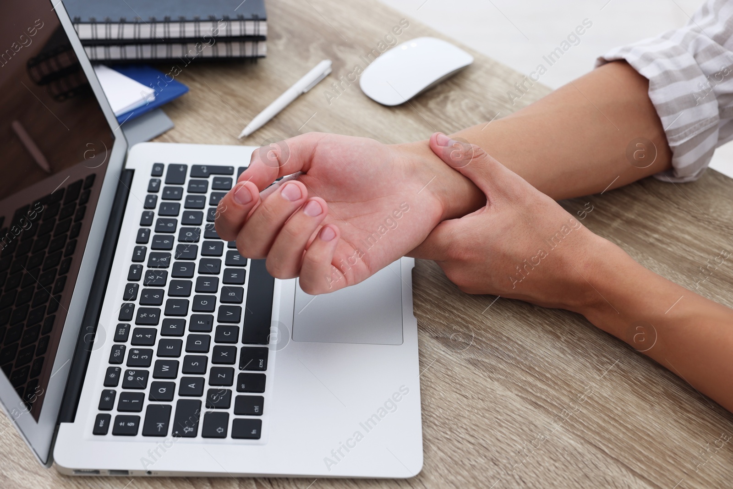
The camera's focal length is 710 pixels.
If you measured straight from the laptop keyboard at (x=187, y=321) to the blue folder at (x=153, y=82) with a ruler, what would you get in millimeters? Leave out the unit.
288
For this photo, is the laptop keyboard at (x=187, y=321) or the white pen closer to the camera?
laptop keyboard
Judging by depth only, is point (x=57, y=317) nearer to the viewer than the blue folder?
Yep.
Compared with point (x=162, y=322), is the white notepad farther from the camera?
Yep.
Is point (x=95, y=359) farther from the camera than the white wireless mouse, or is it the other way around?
white wireless mouse
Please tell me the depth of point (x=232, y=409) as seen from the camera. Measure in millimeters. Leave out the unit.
543
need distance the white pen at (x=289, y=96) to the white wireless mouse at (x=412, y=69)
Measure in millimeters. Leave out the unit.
138
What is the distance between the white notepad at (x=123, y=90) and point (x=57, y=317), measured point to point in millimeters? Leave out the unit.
275
